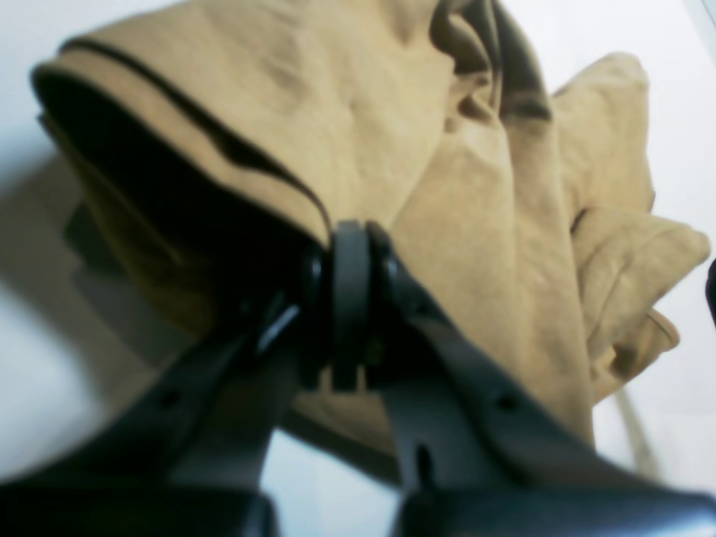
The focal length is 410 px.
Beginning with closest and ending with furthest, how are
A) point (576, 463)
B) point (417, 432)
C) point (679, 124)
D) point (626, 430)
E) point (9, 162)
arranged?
point (576, 463), point (417, 432), point (9, 162), point (626, 430), point (679, 124)

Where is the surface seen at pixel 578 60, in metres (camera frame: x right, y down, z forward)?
(0.156, -0.148, 0.296)

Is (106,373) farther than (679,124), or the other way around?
(679,124)

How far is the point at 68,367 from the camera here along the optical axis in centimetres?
11.6

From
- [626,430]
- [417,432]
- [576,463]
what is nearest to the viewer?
[576,463]

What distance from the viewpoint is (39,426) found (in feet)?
0.362

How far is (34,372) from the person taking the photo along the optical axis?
4.38 inches

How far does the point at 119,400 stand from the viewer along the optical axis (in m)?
0.121

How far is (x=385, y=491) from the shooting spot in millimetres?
169

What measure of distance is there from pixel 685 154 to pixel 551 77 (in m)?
0.205

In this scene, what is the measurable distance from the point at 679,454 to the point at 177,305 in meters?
0.383

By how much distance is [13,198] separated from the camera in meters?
0.114

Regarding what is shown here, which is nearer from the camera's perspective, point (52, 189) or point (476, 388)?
point (476, 388)

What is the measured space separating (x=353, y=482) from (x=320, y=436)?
0.99 inches

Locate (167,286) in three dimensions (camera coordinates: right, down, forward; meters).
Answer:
(-0.055, 0.005, 0.114)

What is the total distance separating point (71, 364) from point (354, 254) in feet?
0.304

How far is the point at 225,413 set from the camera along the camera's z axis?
0.216ft

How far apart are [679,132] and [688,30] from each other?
133 mm

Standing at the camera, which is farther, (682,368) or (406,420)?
(682,368)

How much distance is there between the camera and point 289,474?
0.481 ft

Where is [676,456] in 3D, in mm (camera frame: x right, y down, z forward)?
(240, 142, 314)

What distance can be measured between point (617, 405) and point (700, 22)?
44.0 centimetres

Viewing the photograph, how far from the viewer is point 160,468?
4.9 cm
